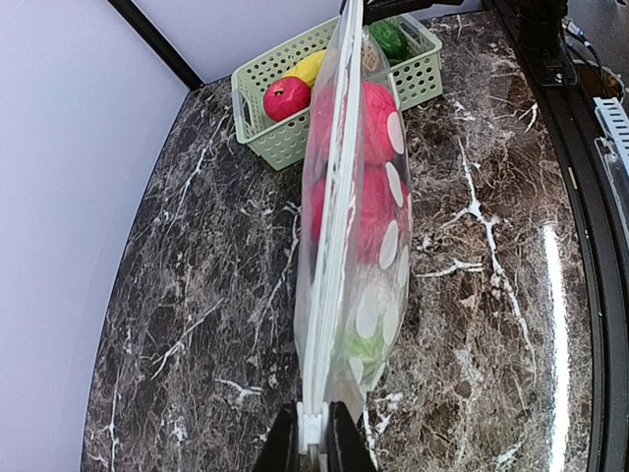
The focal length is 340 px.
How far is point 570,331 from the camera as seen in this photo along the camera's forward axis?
238 millimetres

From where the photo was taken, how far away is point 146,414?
40.2 cm

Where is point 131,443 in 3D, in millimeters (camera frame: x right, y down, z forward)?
(-261, 307, 390)

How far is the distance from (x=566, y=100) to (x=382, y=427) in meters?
0.453

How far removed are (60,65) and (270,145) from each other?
0.482 m

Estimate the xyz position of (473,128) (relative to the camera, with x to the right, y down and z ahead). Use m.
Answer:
(0.211, -0.138, 0.376)

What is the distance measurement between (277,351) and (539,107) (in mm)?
448

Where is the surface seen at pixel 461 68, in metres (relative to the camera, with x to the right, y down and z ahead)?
(0.232, -0.253, 0.425)

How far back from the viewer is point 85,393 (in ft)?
1.581

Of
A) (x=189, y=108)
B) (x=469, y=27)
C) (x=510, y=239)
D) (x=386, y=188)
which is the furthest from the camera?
(x=189, y=108)

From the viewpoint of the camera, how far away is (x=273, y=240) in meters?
0.434

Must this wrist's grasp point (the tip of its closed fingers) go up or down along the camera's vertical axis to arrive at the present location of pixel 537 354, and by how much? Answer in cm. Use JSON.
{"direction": "down", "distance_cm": 5.3}

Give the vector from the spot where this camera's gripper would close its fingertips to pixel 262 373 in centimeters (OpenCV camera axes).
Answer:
(-5.2, 10.0, 26.7)

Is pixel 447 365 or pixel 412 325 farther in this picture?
pixel 412 325

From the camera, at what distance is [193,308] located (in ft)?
1.461

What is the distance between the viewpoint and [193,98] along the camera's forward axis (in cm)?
73.5

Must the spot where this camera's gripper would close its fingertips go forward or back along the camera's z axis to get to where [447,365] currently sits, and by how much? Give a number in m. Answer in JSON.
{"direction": "forward", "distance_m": 0.189}

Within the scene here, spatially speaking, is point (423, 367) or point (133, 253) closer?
point (423, 367)

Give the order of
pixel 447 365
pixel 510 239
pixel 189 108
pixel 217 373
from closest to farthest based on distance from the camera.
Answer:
pixel 447 365
pixel 510 239
pixel 217 373
pixel 189 108

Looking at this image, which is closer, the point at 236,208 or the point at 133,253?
the point at 236,208

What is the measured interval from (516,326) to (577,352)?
0.225ft

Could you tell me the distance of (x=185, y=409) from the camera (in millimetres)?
380

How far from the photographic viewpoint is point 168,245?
20.79 inches

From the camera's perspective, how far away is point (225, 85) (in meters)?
0.691

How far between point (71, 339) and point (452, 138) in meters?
0.683

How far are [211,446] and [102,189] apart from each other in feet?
1.663

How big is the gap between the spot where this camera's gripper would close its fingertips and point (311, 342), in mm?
24
